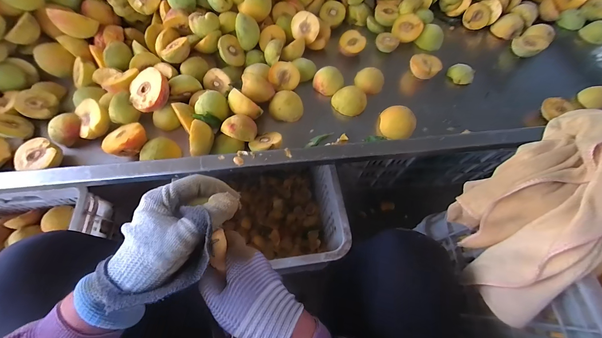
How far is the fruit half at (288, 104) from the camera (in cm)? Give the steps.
Edge pixels: (268, 106), (303, 106)
Real size ≈ 6.6 cm
Size in the image = 303 − 268 = 35 px
Focal length ≈ 250 px
Depth = focal length × real size ÷ size in the image = 250 × 6.6 ÷ 35 = 47.1 cm
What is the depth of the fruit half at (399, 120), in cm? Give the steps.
Edge pixels: (377, 123), (416, 123)
Real size ≈ 7.1 cm
Size in the image = 416 − 377 = 39 px
Depth = focal length × real size ÷ size in the image = 250 × 7.1 ÷ 39 = 45.5 cm
